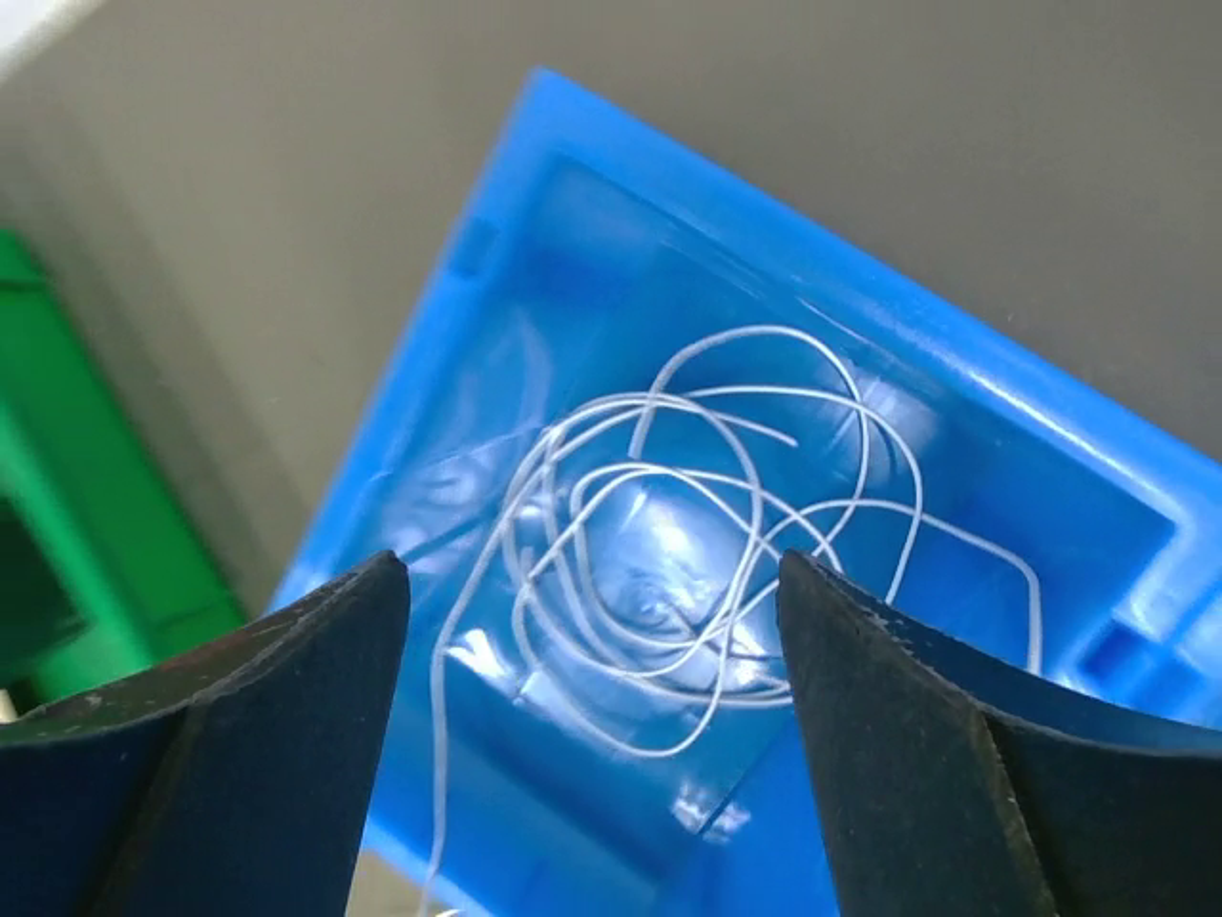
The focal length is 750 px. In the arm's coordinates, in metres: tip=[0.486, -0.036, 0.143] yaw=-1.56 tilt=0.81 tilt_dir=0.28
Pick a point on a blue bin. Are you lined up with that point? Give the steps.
Blue bin: pixel (604, 247)
Going straight down, the gripper lands at: (684, 493)
Error right in the image ≈ -0.013 m
Error up in the image ≈ 0.072 m
Image right, in the arm's axes = (cos(yaw), sin(yaw)) = (cos(-1.56), sin(-1.56)) = (0.011, -1.000)
Image up, in the arm's axes = (-sin(yaw), cos(yaw)) = (1.000, 0.011)
Move = error right · image right + error up · image up = -0.013 · (0.011, -1.000) + 0.072 · (1.000, 0.011) = (0.072, 0.014) m
Target = tip + move = (0.486, -0.036) + (0.072, 0.014) = (0.558, -0.022) m
Length of the move = √(0.072² + 0.014²) = 0.073 m
Lined up (within 0.02 m)? 0.073 ≥ 0.02, so no
